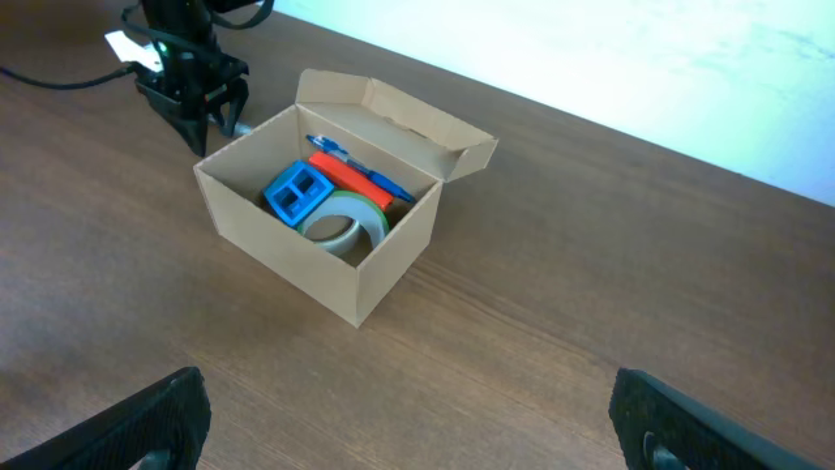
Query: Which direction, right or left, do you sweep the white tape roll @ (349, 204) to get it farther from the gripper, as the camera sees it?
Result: Left
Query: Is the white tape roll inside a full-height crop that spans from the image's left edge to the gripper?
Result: Yes
